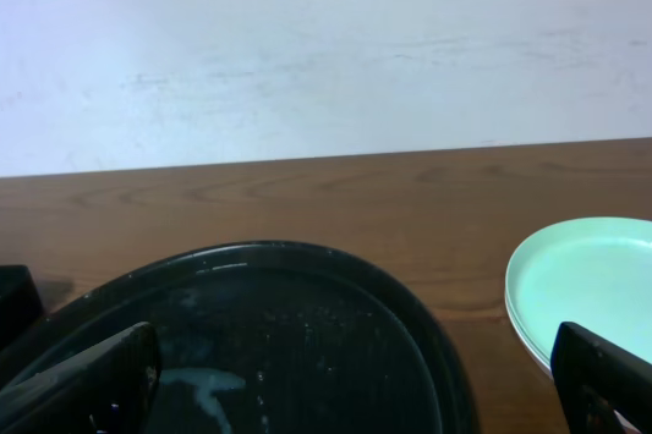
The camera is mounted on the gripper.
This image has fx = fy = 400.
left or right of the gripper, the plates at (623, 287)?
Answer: right
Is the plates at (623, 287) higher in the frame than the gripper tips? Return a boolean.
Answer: True
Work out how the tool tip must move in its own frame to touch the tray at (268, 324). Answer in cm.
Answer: 6.8 left, then 14.7 down, then 18.5 forward
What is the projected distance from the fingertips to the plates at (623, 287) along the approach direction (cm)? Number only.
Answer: 17.9
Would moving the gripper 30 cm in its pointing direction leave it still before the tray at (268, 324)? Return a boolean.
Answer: False
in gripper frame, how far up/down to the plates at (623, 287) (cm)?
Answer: 10.6 down
